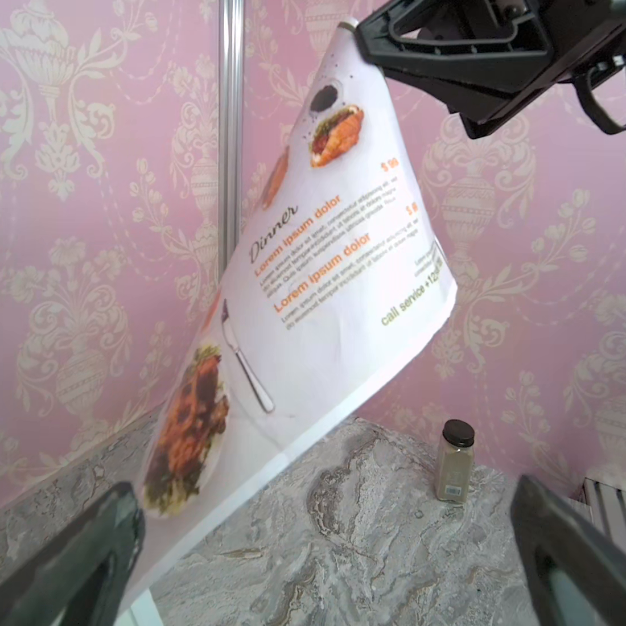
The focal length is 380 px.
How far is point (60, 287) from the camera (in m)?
0.55
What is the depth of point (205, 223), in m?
0.79
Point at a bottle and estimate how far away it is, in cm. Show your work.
Pixel: (457, 435)
Opposite edges: (449, 501), (461, 420)
Span in pixels = √((461 - 449)² + (501 - 420)²) = 82 px
Physical span ≈ 11.4 cm
Depth = focal length × physical span / span in pixels = 380 × 11.4 / 82 = 52.8 cm
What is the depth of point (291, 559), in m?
0.47
